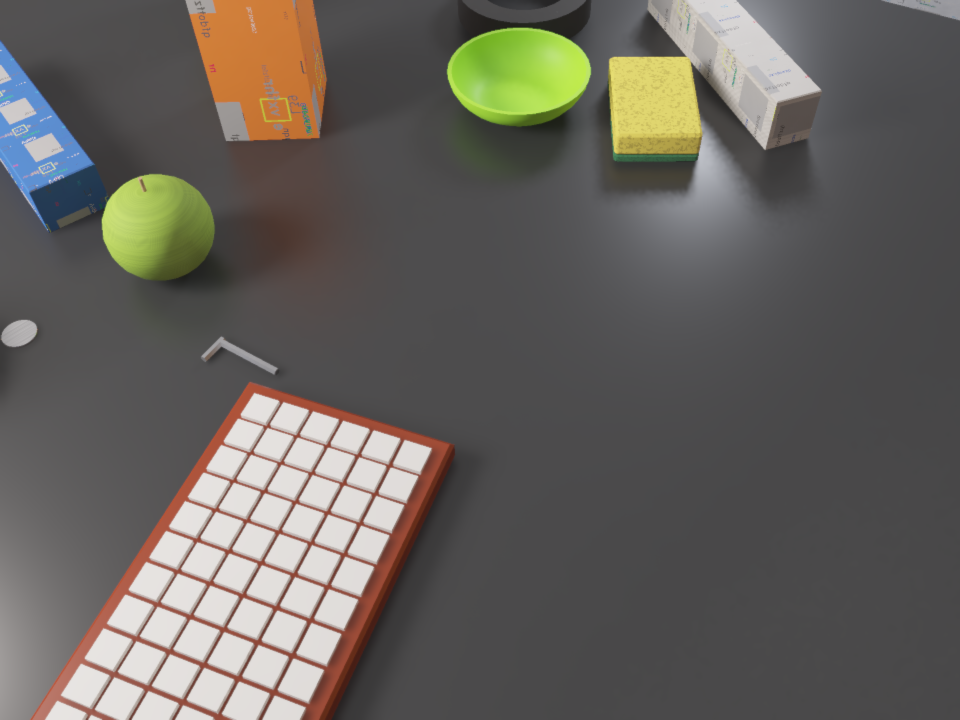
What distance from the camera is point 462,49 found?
75.5cm

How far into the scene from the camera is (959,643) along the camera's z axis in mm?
489

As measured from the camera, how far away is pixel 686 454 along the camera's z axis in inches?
22.08

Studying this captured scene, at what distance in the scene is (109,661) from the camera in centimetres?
47.8

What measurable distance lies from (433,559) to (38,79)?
53.9cm

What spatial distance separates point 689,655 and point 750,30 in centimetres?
47.2

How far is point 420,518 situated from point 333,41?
1.505ft

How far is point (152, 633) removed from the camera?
1.594 feet

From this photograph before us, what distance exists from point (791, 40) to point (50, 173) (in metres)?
0.57

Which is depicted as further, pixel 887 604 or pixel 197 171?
pixel 197 171

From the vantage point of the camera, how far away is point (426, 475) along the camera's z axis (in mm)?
541

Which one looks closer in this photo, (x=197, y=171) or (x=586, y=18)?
(x=197, y=171)

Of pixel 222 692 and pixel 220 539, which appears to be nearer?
pixel 222 692

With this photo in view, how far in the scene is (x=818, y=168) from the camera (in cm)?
70.5

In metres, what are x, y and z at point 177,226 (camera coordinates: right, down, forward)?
(-0.186, -0.082, 0.613)

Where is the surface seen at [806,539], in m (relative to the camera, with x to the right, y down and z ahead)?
(0.173, 0.095, 0.526)

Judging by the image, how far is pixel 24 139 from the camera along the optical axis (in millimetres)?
689
